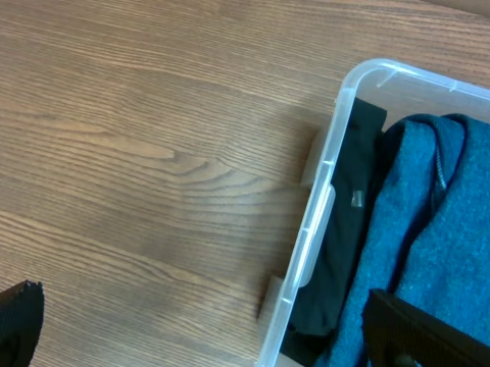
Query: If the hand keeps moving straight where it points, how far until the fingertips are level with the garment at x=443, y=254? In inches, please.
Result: 4.6 in.
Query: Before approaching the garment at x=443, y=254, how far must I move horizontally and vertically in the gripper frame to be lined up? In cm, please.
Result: 17.1 cm right; 7.3 cm down.
